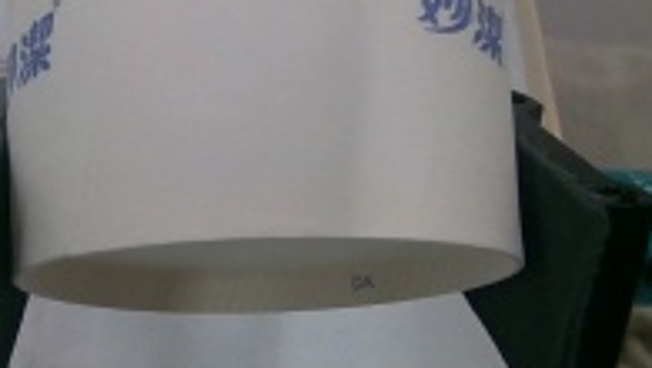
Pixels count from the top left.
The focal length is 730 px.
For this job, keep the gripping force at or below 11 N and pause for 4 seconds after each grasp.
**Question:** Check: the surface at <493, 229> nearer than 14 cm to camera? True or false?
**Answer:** True

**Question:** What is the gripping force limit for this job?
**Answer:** The gripping force limit is 11 N.

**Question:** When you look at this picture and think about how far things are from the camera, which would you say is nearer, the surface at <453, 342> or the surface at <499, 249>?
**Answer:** The surface at <499, 249>

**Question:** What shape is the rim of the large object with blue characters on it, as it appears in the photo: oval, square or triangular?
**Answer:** Oval

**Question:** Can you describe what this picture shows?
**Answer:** A large off-white, cup-like object with blue Chinese characters fills most of the view, with a white surface below it and dark green parts at the sides.

